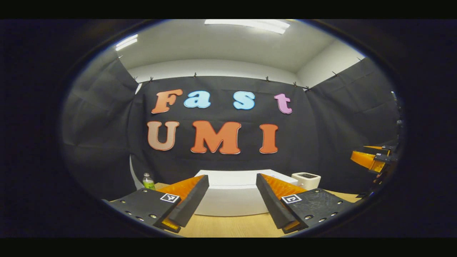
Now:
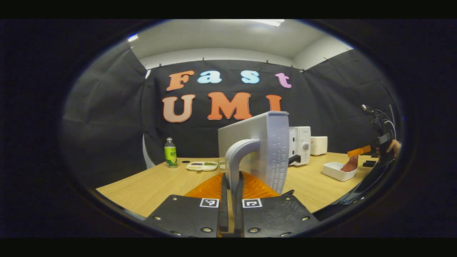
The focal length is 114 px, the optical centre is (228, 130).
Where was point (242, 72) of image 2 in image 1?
[235, 94]
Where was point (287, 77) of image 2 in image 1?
[288, 100]
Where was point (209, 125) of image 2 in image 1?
[193, 157]
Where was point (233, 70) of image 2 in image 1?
[226, 91]
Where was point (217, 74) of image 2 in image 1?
[206, 95]
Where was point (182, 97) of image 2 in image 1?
[166, 123]
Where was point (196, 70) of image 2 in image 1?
[185, 89]
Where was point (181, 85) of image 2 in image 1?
[167, 107]
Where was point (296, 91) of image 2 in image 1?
[296, 118]
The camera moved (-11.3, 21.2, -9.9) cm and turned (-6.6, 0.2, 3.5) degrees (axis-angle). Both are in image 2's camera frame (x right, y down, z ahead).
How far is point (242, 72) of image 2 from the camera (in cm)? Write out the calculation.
In image 1: (235, 94)
Lens distortion: too large to triangulate
Estimated depth ≈ 108.7 cm
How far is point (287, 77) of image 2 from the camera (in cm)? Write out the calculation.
In image 1: (288, 100)
Lens distortion: too large to triangulate
Estimated depth ≈ 114.9 cm
